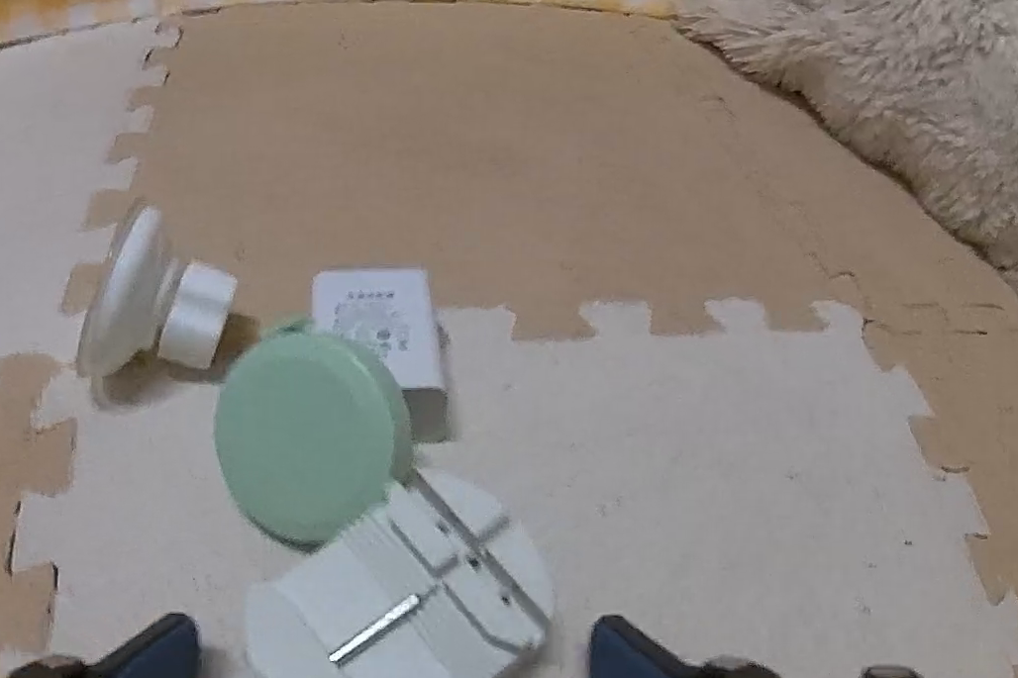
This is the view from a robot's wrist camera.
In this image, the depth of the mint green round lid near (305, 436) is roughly 0.173 meters.
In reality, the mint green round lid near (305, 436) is 0.050 meters wide.
